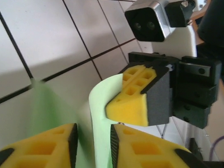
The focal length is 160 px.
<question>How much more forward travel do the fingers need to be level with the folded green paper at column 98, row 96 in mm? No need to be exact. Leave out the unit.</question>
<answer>51</answer>
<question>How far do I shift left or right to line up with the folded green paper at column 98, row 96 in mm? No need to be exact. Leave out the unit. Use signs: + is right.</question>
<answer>5</answer>
